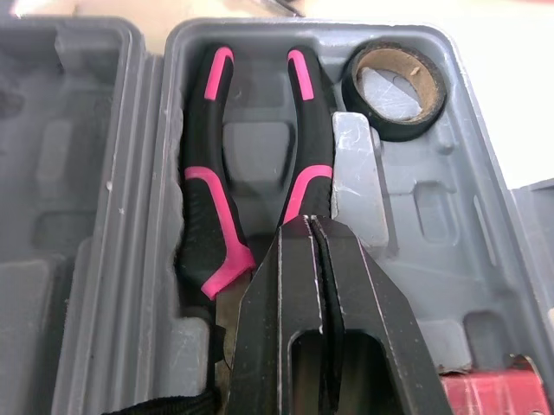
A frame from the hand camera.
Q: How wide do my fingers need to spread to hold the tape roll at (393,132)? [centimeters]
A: Maybe 4.1 cm.
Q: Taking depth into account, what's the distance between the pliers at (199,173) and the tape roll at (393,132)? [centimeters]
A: It's about 7.5 cm.
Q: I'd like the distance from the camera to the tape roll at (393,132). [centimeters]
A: The depth is 13.1 cm.
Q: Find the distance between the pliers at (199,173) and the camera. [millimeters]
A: Around 111 mm.
